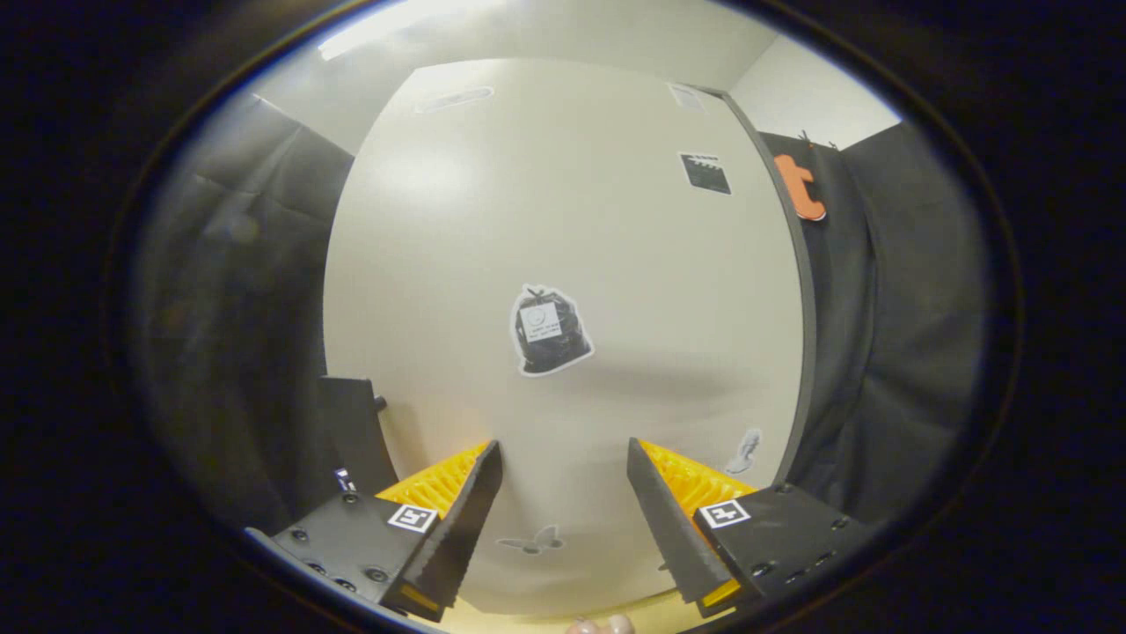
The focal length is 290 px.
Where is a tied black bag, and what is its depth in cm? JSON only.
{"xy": [552, 340], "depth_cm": 14.6}
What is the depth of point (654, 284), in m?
0.155
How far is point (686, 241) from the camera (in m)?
0.159
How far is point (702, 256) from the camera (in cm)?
16.0
